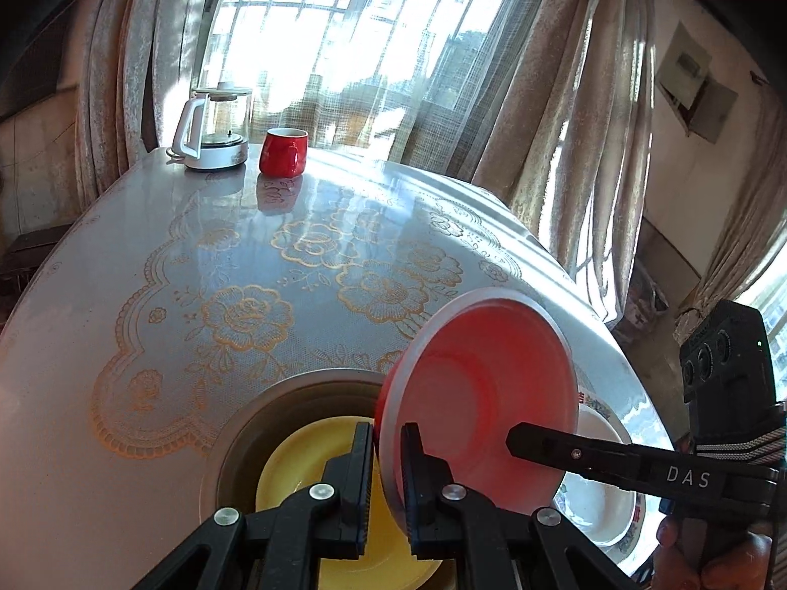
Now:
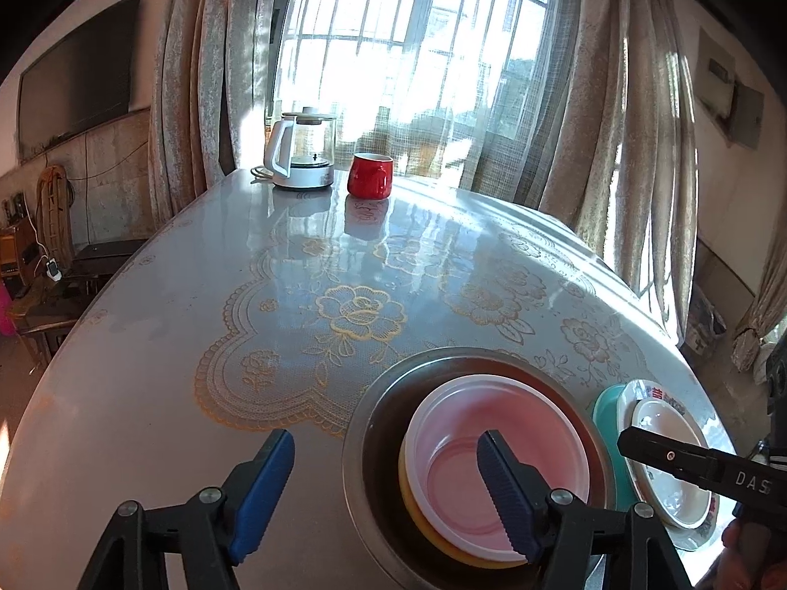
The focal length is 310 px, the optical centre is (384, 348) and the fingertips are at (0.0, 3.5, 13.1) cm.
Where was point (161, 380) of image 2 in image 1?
[64, 408]
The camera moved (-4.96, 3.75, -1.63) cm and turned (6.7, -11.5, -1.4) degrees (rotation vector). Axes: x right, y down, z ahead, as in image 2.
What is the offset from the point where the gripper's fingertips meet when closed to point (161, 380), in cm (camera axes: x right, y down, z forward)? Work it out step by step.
Same point in image 1: (64, 408)
Lens distortion: too large to triangulate
Depth: about 21.0 cm
Right of the camera: about -18.7 cm
Down from the camera: about 2.6 cm
From the fingertips = (right, down, depth) - fingertips = (-18.7, 2.6, 21.0) - (0.0, 3.5, 13.1) = (-18.7, -0.9, 7.9) cm
If I closed now, would that point be between the fingertips? no
